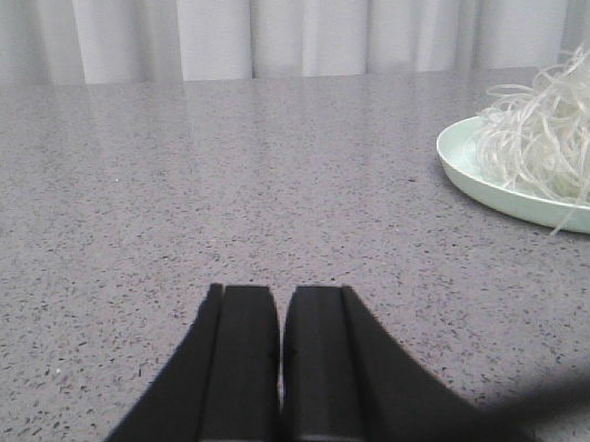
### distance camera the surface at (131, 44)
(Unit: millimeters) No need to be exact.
690

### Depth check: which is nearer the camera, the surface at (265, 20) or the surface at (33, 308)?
surface at (33, 308)

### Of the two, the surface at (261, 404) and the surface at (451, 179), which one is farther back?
surface at (451, 179)

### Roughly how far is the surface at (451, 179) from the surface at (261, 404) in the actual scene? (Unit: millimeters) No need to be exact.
306

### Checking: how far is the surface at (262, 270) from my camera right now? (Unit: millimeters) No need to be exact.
284

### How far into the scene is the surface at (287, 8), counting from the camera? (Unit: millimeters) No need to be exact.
672

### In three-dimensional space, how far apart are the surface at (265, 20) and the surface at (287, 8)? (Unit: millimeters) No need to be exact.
33

